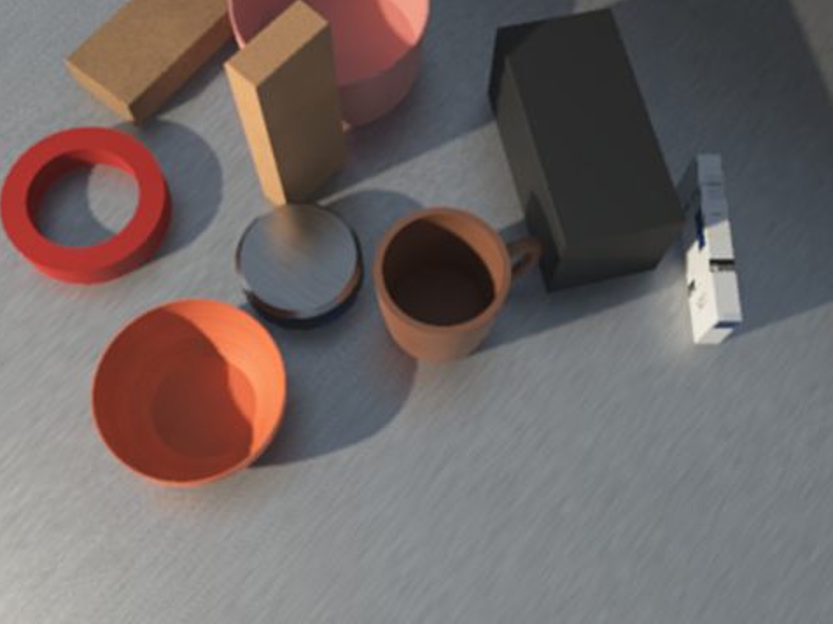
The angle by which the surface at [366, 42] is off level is 0°.
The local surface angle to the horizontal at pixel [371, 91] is 86°.
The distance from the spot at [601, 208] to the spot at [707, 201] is 0.090 m.
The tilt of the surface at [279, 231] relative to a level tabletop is 0°.
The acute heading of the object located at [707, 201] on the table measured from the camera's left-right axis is 89°.
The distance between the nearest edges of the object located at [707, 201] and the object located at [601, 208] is 0.022 m.
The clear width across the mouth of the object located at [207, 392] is 0.116 m.
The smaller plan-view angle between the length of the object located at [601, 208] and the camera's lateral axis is 77°.
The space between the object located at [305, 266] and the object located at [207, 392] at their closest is 0.014 m.
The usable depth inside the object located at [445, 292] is 0.079 m.
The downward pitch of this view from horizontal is 71°.
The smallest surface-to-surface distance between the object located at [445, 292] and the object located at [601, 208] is 0.006 m.
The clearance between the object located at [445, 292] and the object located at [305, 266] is 0.017 m.
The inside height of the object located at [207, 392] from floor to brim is 0.049 m.
